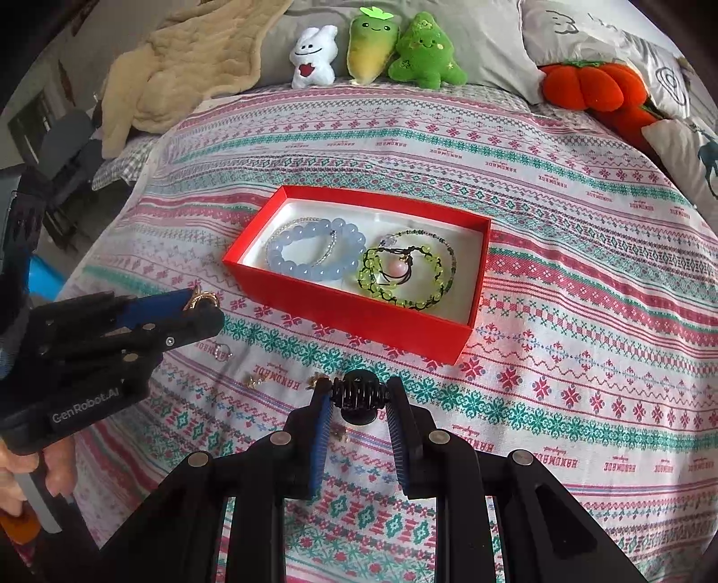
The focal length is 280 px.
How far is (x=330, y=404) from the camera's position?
10.6 cm

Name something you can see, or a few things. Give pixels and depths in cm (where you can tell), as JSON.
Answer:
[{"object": "red box", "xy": [340, 309], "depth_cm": 17.2}, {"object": "beige blanket", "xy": [188, 58]}, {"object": "blue bead bracelet", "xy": [313, 255]}, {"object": "green bead bracelet", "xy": [404, 273]}]

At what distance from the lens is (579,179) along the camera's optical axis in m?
0.24

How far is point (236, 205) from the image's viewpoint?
28.0cm

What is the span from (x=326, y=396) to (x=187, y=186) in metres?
0.41

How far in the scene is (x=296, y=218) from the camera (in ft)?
0.72

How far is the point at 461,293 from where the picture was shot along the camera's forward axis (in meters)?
0.16

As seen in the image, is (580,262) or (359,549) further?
(580,262)

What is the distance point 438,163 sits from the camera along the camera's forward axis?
281 mm

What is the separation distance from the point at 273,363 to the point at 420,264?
0.13 metres

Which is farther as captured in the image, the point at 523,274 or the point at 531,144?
the point at 531,144

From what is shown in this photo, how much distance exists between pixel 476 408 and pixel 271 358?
150mm

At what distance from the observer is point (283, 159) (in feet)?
0.98

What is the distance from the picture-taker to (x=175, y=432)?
0.17 metres

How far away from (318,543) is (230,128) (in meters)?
0.60

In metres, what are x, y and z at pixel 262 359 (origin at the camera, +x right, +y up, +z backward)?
(-0.074, -0.034, -0.200)

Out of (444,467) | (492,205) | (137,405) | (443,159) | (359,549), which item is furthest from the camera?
(443,159)

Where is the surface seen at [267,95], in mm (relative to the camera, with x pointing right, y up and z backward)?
(-182, 429, -390)
